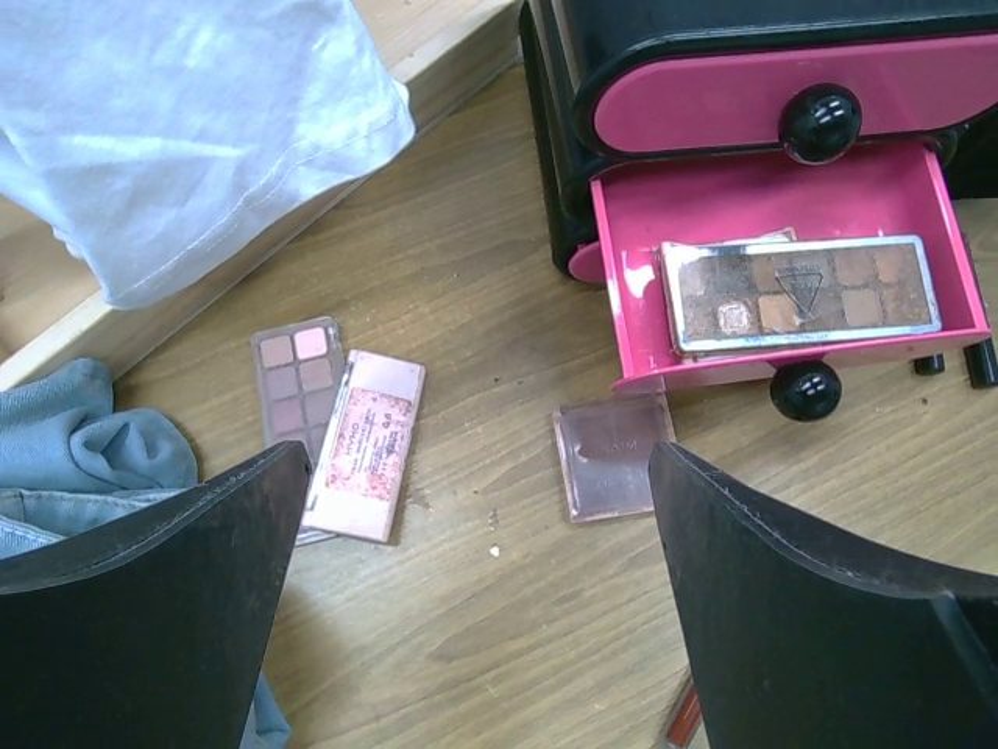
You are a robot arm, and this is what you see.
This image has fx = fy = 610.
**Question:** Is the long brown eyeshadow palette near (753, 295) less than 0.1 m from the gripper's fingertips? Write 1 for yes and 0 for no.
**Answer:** 0

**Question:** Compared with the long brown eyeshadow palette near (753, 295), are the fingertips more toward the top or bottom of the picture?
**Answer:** bottom

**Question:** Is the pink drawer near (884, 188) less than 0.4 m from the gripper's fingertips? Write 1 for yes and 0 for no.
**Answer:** 1

